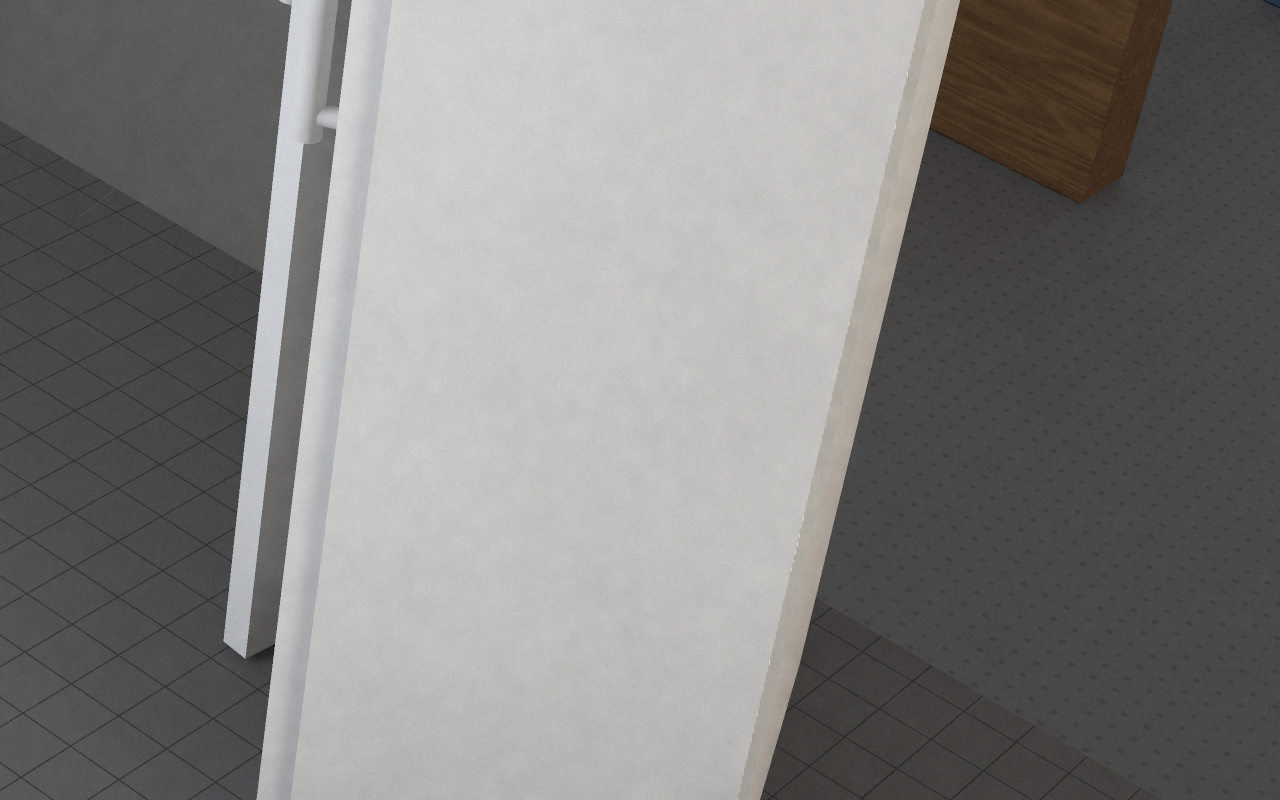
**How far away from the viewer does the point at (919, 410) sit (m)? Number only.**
3.045

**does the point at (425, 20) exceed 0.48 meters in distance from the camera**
yes

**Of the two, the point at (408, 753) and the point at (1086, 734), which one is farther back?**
point at (1086, 734)

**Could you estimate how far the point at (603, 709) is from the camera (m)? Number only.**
1.114

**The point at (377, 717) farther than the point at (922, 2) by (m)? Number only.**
0.196

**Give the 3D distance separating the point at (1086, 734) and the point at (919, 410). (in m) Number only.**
0.466

